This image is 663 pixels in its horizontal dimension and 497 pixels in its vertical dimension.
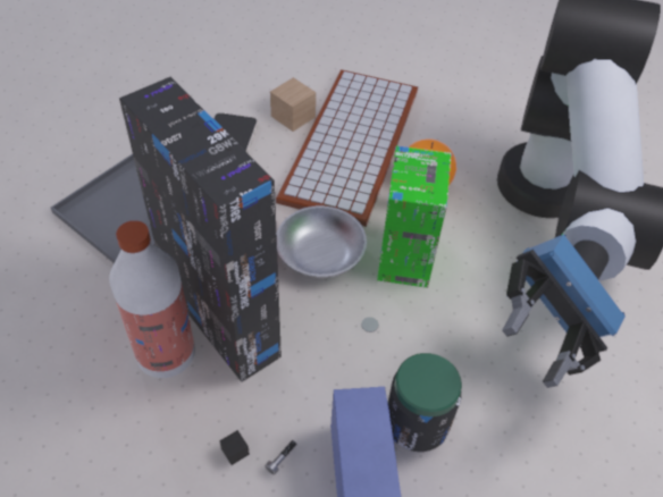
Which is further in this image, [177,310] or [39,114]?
[39,114]

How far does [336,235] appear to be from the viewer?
97.0 cm

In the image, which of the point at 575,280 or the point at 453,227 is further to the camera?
the point at 453,227

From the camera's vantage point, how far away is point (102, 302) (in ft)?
2.946

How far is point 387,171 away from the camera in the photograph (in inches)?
41.58

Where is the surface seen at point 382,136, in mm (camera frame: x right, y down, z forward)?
(75, -165, 1078)

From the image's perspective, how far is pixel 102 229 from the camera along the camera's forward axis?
96.6cm

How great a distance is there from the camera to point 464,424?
2.662ft

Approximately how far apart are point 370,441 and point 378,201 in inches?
15.96

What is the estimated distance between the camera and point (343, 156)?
1054mm

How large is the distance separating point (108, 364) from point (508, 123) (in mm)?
688

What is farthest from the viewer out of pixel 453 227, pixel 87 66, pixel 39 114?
pixel 87 66

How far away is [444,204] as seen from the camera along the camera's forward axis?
80.9cm

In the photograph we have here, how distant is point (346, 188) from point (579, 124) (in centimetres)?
32.5

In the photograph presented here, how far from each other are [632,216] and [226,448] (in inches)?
19.74

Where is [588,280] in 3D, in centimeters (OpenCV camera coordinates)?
(26.0, 3.3, 73.7)

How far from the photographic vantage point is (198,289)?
79.1cm
